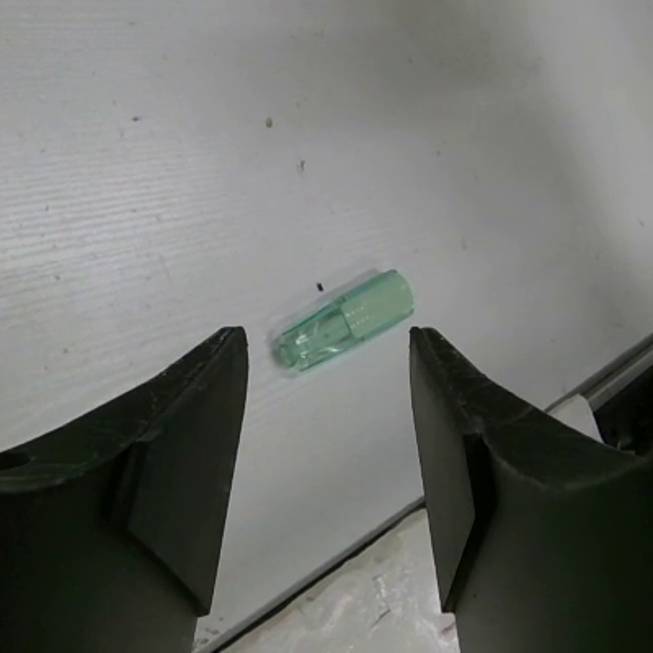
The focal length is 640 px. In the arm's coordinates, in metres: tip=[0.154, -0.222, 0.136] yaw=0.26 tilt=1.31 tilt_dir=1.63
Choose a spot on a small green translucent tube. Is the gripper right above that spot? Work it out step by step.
Small green translucent tube: pixel (379, 302)
Where the gripper would land: (133, 410)
Offset right in the image ≈ 0.114 m
Offset up in the image ≈ 0.061 m
Image right, in the arm's axes = (cos(yaw), sin(yaw)) = (cos(0.26), sin(0.26)) = (0.966, 0.257)
Image up, in the arm's axes = (-sin(yaw), cos(yaw)) = (-0.257, 0.966)
Move = offset right × image right + offset up × image up = 0.114 × (0.966, 0.257) + 0.061 × (-0.257, 0.966) = (0.094, 0.088) m
New position = tip + move = (0.154, -0.222) + (0.094, 0.088) = (0.248, -0.134) m
Distance to move = √(0.094² + 0.088²) = 0.129 m
Lined up (within 0.02 m)? 0.129 ≥ 0.02, so no
